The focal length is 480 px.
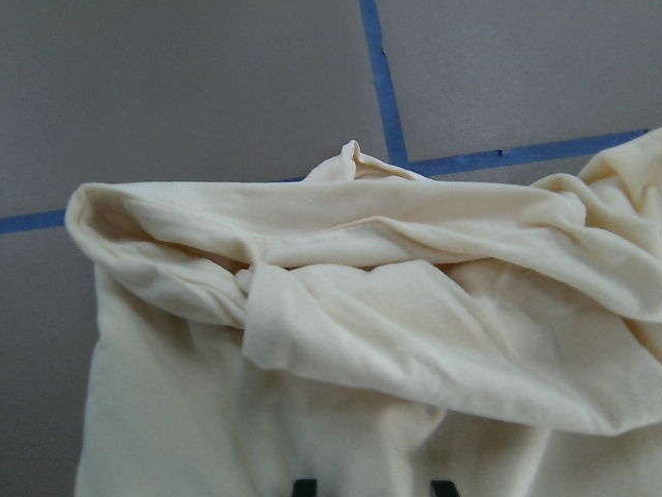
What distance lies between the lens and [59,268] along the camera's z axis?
250mm

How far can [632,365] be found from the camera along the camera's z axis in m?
0.169

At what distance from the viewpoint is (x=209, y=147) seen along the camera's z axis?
26.9 centimetres

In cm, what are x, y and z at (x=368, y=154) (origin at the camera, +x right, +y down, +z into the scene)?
(2.0, -5.0, 25.5)

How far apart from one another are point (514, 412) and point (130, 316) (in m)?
0.145

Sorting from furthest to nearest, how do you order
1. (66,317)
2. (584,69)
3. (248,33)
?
1. (248,33)
2. (584,69)
3. (66,317)

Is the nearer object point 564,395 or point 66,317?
point 564,395

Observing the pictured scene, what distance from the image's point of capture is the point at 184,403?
17.8 cm

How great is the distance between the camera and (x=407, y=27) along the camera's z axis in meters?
0.286

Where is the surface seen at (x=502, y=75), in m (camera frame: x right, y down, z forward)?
(0.095, -0.096, 0.266)

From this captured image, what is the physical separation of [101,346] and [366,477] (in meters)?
0.108

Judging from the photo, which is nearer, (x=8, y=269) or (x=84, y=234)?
(x=84, y=234)

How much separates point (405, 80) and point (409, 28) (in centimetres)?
3.8

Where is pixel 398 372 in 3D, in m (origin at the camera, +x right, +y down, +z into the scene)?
(0.023, 0.042, 0.162)

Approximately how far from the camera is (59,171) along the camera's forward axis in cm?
27.4

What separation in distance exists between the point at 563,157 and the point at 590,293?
10.1 cm

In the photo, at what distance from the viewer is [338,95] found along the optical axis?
27.3 centimetres

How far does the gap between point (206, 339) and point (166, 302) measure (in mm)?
21

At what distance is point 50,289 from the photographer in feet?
0.809

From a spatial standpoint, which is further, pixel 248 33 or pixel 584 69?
pixel 248 33

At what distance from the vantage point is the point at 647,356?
16.9 cm

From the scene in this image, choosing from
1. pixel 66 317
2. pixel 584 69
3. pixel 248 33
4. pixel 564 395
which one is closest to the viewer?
pixel 564 395

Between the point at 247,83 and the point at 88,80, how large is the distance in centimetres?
10.2
